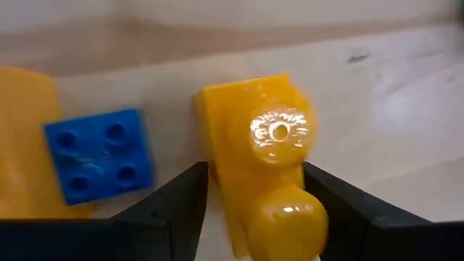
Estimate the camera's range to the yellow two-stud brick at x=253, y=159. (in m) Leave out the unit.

0.073

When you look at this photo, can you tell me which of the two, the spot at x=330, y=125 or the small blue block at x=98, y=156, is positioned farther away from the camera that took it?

spot at x=330, y=125

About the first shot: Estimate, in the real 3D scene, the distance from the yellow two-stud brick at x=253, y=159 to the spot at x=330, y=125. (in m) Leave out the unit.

0.076

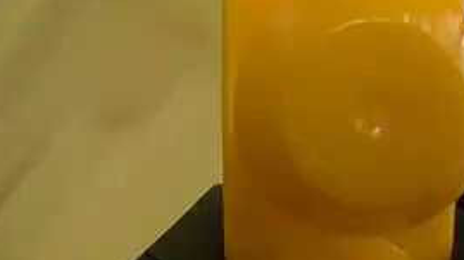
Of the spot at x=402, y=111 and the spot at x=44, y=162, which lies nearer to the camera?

spot at x=402, y=111

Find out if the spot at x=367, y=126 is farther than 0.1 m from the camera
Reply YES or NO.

NO

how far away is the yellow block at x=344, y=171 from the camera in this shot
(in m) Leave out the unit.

0.065

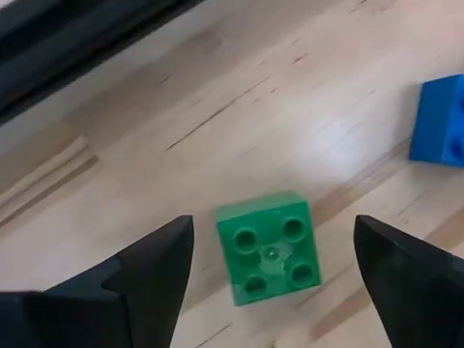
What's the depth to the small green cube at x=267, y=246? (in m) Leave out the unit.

0.104

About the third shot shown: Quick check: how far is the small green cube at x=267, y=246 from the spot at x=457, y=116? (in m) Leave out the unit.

0.081

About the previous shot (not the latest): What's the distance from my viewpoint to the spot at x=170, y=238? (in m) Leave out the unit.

0.081

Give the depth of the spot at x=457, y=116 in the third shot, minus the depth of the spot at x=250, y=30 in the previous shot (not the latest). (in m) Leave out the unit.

0.035

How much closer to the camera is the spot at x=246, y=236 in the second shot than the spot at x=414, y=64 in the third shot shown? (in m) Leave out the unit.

0.047

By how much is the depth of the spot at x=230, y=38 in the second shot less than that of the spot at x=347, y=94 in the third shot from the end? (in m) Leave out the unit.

0.059

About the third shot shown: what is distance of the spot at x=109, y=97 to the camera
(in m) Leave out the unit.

0.116

